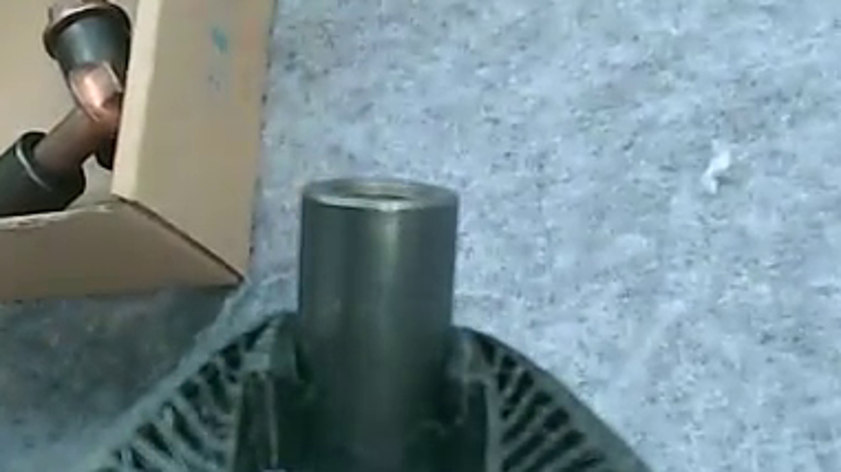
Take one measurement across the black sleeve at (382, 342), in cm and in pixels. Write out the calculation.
Physical size ~ 1.8 cm
Opposite edges: (294, 338), (446, 345)
Apparent size = sqrt((446 - 294)**2 + (345 - 338)**2) = 152 px
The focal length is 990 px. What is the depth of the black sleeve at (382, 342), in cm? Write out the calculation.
Depth = focal length * physical size / apparent size = 990 * 1.8 / 152 = 11.7 cm
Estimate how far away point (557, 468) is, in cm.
9.7
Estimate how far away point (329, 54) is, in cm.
23.5
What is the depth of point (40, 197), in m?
0.22
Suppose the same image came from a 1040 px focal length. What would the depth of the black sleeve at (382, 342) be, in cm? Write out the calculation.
Depth = focal length * physical size / apparent size = 1040 * 1.8 / 152 = 12.3 cm
